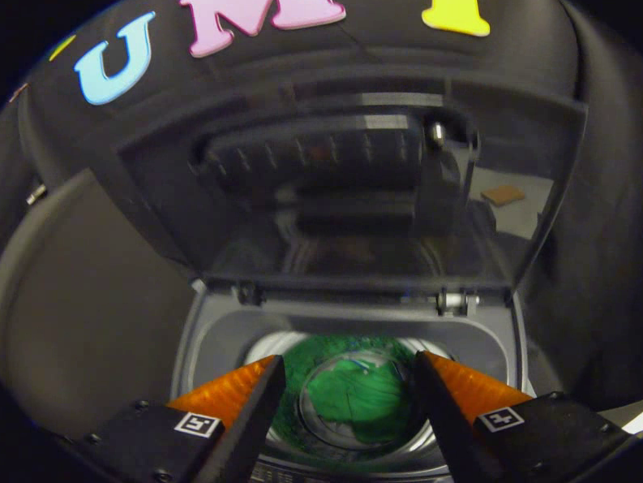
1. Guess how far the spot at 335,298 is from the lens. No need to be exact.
Around 12 inches.
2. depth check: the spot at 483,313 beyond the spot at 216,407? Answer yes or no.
Yes.
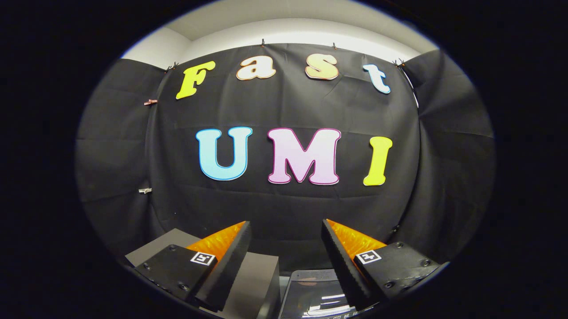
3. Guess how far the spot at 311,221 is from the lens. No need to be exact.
Around 28 inches.
